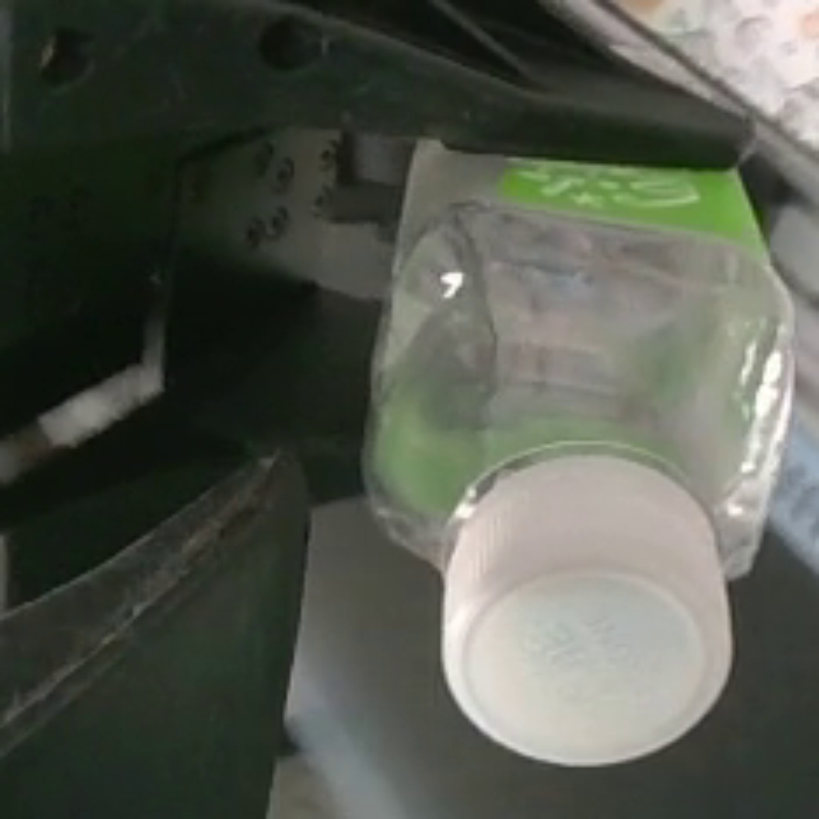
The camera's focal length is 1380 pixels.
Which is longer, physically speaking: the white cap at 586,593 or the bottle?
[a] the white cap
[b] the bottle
[b] the bottle
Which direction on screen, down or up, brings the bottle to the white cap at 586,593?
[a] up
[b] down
[b] down
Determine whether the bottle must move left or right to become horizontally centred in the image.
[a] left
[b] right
[a] left
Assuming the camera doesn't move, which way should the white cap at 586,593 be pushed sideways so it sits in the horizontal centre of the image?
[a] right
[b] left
[b] left
